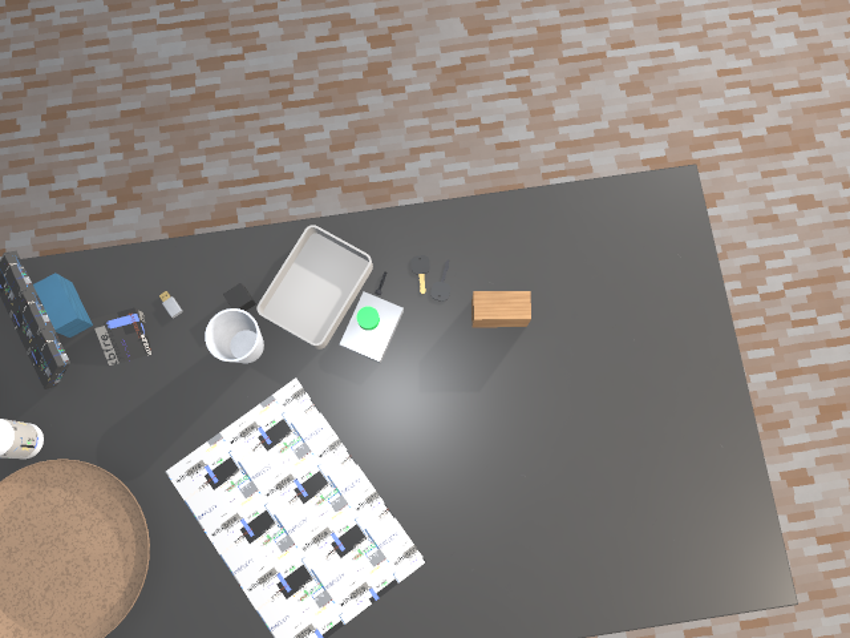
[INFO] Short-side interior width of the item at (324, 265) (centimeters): 9.7
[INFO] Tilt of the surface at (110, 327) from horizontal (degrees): 29
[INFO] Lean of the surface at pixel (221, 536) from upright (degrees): 90
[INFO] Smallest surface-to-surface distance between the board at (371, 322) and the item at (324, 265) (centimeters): 0.8
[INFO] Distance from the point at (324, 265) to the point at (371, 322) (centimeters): 11.5
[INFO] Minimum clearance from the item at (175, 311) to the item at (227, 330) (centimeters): 7.6
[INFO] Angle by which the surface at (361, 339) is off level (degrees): 0
